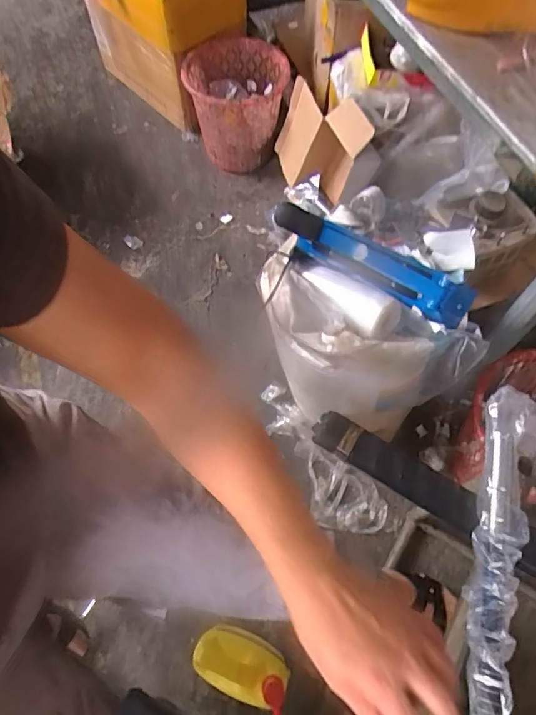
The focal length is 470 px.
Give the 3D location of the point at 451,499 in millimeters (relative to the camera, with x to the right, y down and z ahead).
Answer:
(194, 150, 497)

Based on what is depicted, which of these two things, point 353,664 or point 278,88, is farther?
point 278,88

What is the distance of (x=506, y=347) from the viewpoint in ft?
2.619

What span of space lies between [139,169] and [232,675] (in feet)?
4.390

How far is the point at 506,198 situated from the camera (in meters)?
0.943

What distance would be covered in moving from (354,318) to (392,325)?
0.056 m

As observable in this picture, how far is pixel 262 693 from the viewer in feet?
2.164

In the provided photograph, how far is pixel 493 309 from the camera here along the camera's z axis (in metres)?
1.066

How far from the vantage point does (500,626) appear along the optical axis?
422 millimetres

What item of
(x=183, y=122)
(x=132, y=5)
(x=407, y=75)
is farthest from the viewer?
(x=183, y=122)

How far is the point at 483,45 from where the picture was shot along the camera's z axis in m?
0.371

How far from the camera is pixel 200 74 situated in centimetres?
127.5

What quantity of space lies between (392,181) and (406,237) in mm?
456

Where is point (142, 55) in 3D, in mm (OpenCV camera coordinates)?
(-355, -850, 1329)

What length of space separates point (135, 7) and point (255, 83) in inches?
13.74

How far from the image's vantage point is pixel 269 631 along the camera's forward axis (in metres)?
0.872

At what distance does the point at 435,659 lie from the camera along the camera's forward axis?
0.346 metres

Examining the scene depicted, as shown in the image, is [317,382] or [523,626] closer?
[317,382]

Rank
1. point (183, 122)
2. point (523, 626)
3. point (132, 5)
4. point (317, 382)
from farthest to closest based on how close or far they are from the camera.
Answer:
1. point (183, 122)
2. point (132, 5)
3. point (523, 626)
4. point (317, 382)

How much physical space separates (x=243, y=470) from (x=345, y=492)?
0.687m

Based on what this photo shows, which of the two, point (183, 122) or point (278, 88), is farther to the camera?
point (183, 122)

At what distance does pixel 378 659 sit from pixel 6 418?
356 mm

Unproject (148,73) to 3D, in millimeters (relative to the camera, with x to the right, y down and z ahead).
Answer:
(-348, -827, 1371)
